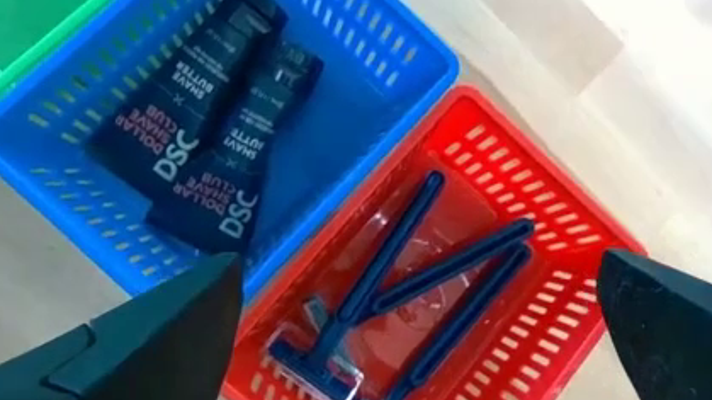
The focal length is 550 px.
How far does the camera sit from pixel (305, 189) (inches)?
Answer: Looks like 10.5 in.
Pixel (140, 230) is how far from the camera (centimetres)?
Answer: Estimated at 24.4 cm.
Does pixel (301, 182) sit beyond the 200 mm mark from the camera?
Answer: Yes
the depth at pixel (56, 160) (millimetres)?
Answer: Its depth is about 236 mm.
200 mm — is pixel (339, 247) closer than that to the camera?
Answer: No
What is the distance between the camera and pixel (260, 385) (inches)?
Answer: That's 8.8 in.
